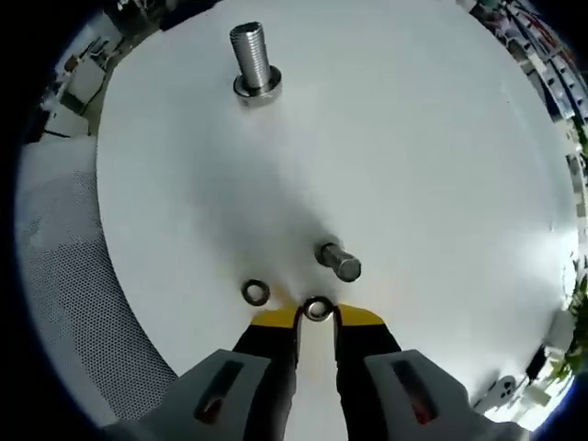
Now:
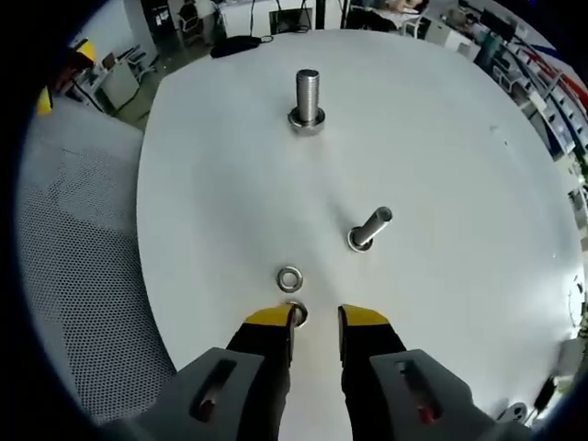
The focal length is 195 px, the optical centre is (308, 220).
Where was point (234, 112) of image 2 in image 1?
[179, 90]
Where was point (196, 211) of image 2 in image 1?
[151, 222]
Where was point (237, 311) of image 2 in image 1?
[212, 325]
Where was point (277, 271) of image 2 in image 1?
[242, 283]
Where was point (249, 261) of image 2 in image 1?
[211, 274]
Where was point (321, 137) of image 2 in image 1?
[277, 103]
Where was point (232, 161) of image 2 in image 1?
[178, 154]
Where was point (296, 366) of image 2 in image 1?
hidden
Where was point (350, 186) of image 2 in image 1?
[319, 167]
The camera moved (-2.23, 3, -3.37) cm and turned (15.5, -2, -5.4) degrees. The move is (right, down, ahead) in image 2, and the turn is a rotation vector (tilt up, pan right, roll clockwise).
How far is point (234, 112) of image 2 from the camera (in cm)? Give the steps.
Match in image 1: (179, 90)
Lens distortion: too large to triangulate
Estimated depth ≈ 19.5 cm
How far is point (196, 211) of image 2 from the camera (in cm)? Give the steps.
Match in image 1: (151, 222)
Lens distortion: too large to triangulate
Estimated depth ≈ 15.4 cm
